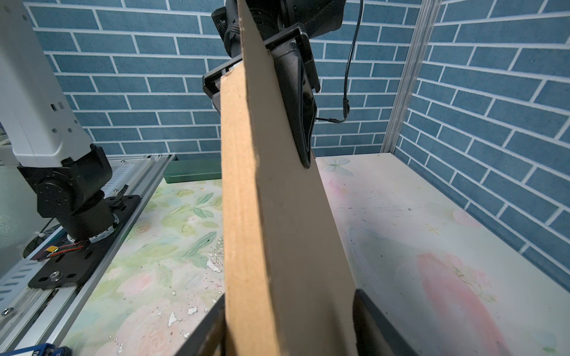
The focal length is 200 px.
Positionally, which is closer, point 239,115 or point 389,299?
point 239,115

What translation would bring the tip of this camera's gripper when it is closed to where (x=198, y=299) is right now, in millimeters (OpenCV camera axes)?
(-129, 101, 191)

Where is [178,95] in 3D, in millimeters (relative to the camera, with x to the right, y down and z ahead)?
(-307, -234, 552)

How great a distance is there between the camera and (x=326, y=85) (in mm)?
604

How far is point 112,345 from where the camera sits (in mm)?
241

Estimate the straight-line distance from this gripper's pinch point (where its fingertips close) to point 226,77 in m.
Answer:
0.109

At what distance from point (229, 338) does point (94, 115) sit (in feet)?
2.415

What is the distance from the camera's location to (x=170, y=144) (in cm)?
61.5

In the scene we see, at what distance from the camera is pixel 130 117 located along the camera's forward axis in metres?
0.561

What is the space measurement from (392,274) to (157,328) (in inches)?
13.54

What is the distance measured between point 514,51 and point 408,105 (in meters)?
0.275

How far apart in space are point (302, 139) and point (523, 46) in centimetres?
51.6

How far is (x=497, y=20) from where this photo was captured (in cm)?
40.8

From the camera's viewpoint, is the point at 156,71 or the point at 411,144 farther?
the point at 411,144

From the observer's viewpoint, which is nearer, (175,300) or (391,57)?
(175,300)

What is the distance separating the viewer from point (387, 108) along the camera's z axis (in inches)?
26.83

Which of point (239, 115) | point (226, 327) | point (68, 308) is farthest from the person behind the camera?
point (68, 308)

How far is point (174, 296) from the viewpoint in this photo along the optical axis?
0.289 m

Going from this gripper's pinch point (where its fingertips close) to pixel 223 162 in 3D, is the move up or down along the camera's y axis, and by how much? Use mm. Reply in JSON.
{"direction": "up", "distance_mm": 60}

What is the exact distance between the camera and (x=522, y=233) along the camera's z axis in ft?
1.281

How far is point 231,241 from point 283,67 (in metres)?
0.133

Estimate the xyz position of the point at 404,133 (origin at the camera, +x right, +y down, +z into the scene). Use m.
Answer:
(0.390, -0.169, 0.684)

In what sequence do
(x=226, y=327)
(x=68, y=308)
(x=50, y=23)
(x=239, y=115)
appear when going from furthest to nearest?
1. (x=50, y=23)
2. (x=68, y=308)
3. (x=239, y=115)
4. (x=226, y=327)

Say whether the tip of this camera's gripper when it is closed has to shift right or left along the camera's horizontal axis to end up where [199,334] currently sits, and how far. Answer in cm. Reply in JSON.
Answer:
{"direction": "left", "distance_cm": 3.0}

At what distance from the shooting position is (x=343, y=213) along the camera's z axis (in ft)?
1.444

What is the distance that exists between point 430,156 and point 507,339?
445mm

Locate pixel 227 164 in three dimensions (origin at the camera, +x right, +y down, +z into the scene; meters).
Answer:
(-0.028, -0.009, 0.089)
